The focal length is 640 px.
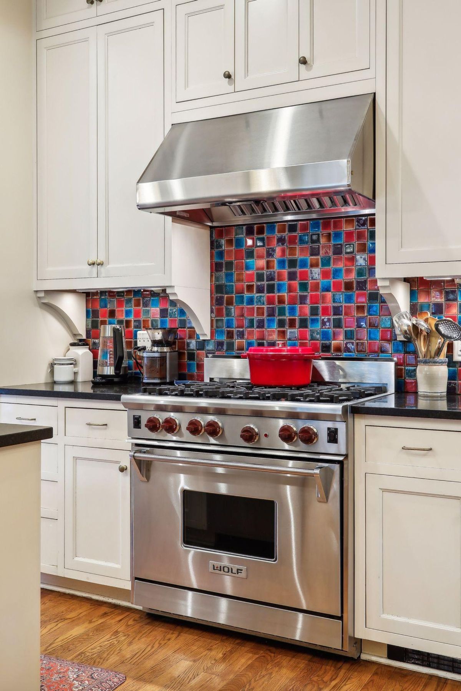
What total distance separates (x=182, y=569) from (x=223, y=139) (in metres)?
1.71

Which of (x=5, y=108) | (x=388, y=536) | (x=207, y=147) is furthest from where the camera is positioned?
(x=5, y=108)

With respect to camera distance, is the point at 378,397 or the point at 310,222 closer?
the point at 378,397

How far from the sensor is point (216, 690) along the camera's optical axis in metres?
2.04

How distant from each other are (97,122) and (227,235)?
2.69ft

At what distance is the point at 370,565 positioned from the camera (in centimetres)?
218

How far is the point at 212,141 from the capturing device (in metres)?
2.63

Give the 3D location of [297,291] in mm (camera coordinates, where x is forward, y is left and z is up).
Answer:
(2930, -305, 244)

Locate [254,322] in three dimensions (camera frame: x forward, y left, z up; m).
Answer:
(3.03, -0.11, 0.11)

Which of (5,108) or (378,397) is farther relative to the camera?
(5,108)

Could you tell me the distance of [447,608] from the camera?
206 centimetres

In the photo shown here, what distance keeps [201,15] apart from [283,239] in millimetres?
1017

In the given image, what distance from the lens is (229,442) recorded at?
234 centimetres

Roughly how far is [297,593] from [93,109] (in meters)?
2.33

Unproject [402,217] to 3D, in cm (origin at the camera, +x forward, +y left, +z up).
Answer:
(238, -64, 47)

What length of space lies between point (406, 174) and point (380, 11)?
612mm

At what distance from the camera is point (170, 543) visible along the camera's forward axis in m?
2.49

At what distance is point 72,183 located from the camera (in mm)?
3148

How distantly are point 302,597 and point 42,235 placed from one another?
2125 millimetres

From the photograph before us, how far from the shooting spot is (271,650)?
2309 millimetres

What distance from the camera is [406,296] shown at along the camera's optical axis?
2658 millimetres

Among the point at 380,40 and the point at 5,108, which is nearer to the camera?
the point at 380,40

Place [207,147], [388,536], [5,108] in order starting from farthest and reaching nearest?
[5,108]
[207,147]
[388,536]
